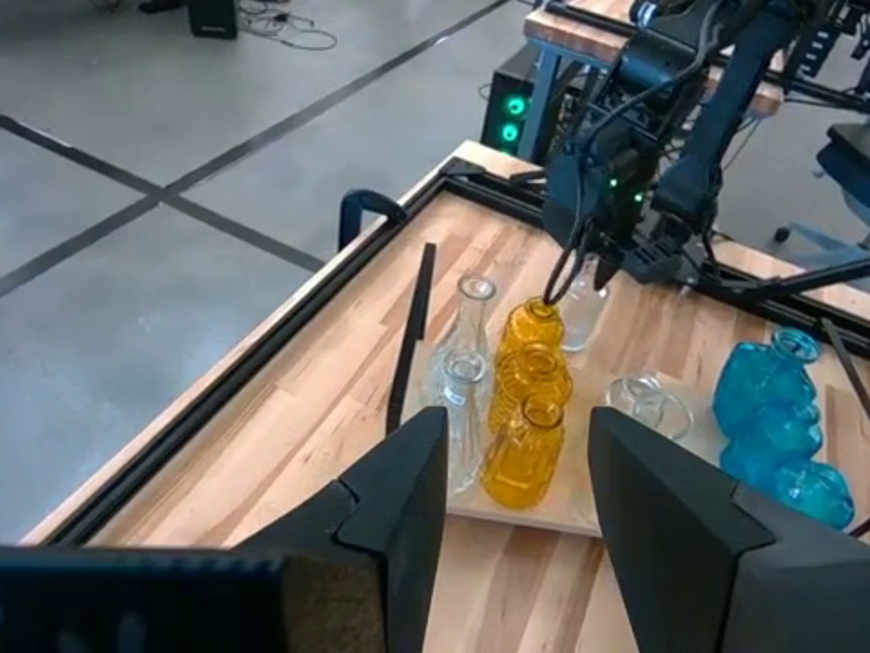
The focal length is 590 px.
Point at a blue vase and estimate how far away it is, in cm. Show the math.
Pixel: (765, 374)
Edges: (712, 403), (818, 353)
Size in pixels = √((818 - 712)² + (403 - 353)²) = 117 px
Actual size ≈ 12.0 cm
Distance = focal length × actual size / size in pixels = 590 × 12.0 / 117 = 60.5 cm
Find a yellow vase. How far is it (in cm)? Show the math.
Pixel: (528, 443)
Edges: (494, 441), (557, 462)
Size in pixels = √((557 - 494)² + (462 - 441)²) = 66 px
Actual size ≈ 5.7 cm
Distance = focal length × actual size / size in pixels = 590 × 5.7 / 66 = 51.0 cm
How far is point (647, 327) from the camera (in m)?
0.82
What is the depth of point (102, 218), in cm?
204.6
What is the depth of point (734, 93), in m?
0.70
